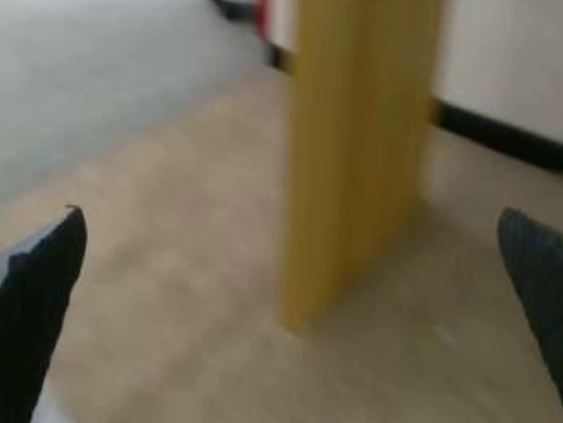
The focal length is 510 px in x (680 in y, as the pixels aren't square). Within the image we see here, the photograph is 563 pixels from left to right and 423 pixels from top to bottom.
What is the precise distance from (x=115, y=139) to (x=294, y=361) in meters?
0.63

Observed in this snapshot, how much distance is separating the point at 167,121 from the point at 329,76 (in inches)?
25.70

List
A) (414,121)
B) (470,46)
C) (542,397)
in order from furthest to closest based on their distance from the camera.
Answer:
(470,46)
(414,121)
(542,397)

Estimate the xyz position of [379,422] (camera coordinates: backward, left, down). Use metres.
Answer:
(-0.606, -0.115, 0.189)

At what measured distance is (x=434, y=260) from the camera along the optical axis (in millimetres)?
826

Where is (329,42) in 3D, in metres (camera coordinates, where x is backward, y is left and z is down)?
(-0.567, -0.051, -0.140)

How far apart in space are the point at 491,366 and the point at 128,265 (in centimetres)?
54.0

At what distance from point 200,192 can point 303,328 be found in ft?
1.11

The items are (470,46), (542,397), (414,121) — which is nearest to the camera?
(542,397)

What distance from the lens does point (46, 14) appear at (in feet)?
5.72

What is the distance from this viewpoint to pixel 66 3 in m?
1.83

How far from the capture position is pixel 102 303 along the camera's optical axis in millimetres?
734

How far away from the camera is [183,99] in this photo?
125.4 centimetres

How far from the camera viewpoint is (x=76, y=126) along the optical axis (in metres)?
1.14

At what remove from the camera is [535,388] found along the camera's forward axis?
2.125 ft

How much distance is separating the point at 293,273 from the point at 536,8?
0.65 metres

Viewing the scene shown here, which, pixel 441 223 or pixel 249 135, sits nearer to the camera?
pixel 441 223

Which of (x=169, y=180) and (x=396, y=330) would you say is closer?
(x=396, y=330)

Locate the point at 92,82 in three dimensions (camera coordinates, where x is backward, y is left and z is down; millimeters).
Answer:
(-1321, 503, -257)

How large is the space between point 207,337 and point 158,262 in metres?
0.16

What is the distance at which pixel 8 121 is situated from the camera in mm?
1152

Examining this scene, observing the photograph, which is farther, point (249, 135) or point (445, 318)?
point (249, 135)

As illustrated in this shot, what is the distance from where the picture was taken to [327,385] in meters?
0.64
